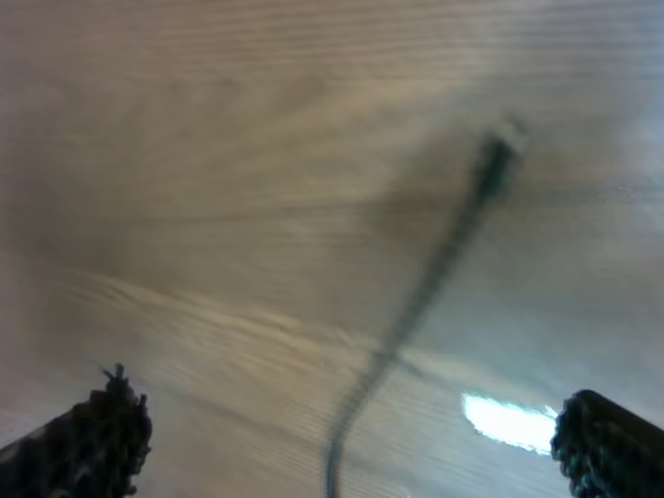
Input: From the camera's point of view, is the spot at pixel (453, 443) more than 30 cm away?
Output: No
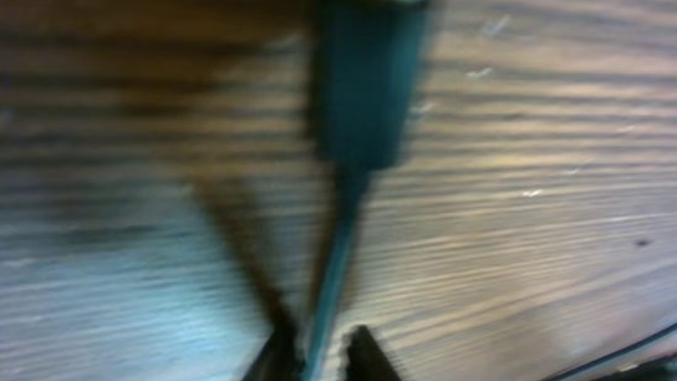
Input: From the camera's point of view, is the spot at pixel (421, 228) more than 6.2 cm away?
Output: Yes
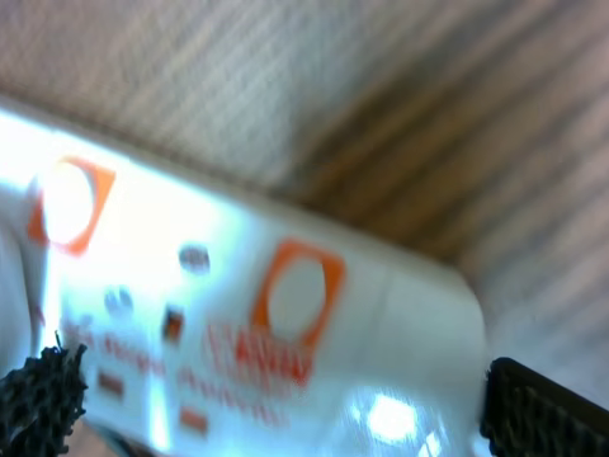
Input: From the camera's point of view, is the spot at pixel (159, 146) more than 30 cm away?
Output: No
